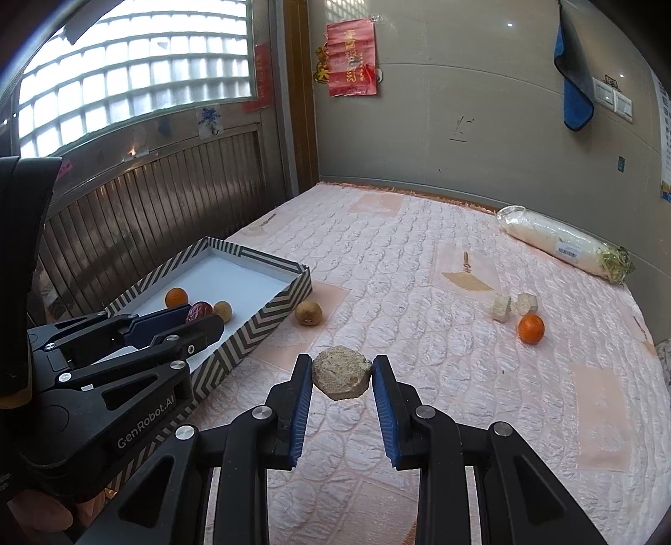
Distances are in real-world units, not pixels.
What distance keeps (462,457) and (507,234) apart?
20.78 inches

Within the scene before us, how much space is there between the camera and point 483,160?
1.902ft

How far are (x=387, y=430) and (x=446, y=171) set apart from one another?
781 mm

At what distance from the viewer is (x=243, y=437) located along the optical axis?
65 mm

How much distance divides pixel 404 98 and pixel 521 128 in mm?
351

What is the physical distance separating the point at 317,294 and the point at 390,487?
0.750ft

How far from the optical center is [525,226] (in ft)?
1.25

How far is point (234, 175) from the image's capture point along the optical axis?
1.914 ft

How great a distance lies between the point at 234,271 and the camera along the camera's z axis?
36.2cm

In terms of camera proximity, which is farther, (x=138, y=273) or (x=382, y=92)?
(x=382, y=92)

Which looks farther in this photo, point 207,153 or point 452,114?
point 452,114

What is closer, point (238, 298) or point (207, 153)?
point (238, 298)

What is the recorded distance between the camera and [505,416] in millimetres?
176

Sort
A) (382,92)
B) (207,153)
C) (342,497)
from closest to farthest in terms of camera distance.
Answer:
(342,497) → (207,153) → (382,92)

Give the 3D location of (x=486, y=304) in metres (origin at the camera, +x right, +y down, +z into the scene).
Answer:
(0.189, 0.009, 0.287)

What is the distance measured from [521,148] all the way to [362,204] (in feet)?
1.68

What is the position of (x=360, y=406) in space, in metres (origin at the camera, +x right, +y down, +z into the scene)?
(0.019, 0.090, 0.202)

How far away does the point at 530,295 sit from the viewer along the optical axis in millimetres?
257

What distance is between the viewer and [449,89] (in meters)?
0.49

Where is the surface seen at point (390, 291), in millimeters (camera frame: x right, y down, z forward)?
(66, -8, 316)

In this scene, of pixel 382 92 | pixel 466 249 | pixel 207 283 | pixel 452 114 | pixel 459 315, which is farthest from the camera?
pixel 382 92

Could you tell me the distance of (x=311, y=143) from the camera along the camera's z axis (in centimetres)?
75.5

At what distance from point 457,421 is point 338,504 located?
0.380 ft
